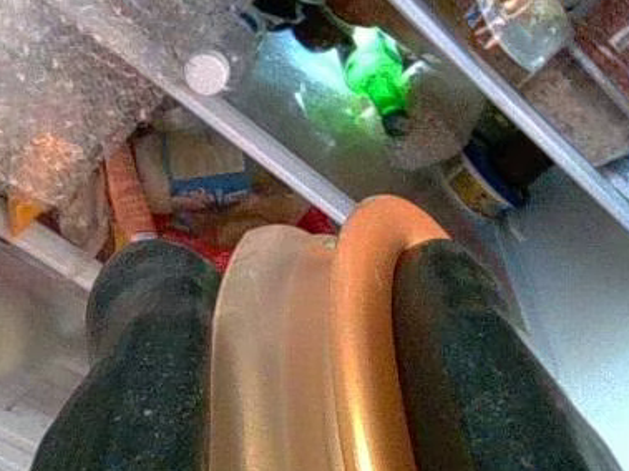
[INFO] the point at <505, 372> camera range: 2.6 inches
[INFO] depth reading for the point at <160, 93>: 13.7 inches
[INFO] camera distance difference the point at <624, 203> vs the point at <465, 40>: 3.5 inches
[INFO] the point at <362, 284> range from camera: 3.3 inches
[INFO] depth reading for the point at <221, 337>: 3.3 inches
